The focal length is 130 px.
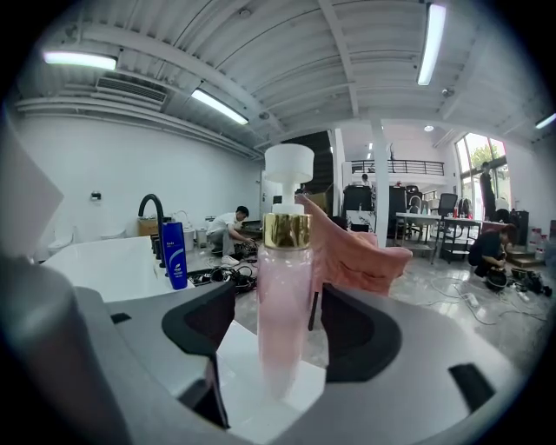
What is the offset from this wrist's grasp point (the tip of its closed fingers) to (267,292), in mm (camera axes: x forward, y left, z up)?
(-16, 1, 0)

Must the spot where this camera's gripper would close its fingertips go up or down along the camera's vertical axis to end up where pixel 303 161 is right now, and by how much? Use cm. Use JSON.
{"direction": "up", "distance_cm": 10.2}

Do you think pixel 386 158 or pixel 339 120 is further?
pixel 339 120

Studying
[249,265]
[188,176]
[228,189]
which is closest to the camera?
[249,265]

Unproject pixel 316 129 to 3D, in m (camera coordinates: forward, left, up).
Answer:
(2.654, -0.899, 2.154)

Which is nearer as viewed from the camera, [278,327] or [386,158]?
[278,327]

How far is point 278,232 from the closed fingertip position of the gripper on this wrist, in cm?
4.9

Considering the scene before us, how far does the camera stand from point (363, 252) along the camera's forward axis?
59.5 cm

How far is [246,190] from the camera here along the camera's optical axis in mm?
4496

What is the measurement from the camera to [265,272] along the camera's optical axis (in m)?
0.090

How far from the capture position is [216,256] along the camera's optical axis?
2.112 m

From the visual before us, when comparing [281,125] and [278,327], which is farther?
[281,125]

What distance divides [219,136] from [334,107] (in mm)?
2761

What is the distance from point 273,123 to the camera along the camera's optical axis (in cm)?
259.2

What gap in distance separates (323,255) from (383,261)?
331 mm

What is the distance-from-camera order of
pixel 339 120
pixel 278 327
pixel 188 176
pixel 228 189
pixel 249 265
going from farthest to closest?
1. pixel 228 189
2. pixel 188 176
3. pixel 339 120
4. pixel 249 265
5. pixel 278 327

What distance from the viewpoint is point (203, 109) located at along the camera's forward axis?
210.3 centimetres

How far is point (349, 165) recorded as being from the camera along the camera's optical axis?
11.232 ft

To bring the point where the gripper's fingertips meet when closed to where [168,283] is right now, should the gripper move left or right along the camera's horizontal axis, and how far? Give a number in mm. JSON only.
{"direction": "left", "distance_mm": 319}

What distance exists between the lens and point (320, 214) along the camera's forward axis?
686 mm

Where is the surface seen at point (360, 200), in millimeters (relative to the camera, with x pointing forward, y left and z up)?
(2356, -1648, 410)

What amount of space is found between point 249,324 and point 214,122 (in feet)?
12.867

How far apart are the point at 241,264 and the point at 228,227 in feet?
1.893

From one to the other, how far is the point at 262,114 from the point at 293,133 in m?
1.097

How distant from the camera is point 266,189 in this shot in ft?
17.659

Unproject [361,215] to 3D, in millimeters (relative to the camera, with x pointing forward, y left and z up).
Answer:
(1881, -1325, 92)

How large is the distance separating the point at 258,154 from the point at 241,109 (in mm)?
1833
